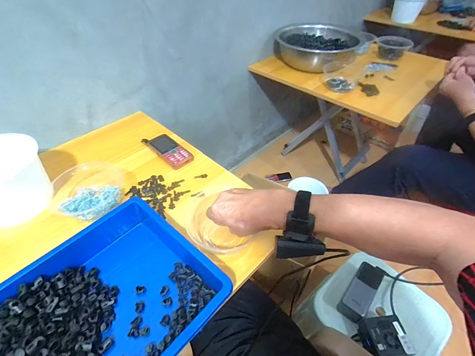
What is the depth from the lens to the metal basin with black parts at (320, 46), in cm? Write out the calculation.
Edge pixels: (274, 41), (365, 41)
True span across the view: about 36.1 cm
Apparent span = 365 - 274 = 91 px
Focal length: about 250 px
Depth = focal length * true span / apparent span = 250 * 36.1 / 91 = 99.2 cm
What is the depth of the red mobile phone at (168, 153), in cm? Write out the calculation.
Edge pixels: (142, 141), (193, 159)
True span across the view: about 13.6 cm
Apparent span = sqrt((193 - 142)^2 + (159 - 141)^2) = 54 px
Depth = focal length * true span / apparent span = 250 * 13.6 / 54 = 63.0 cm
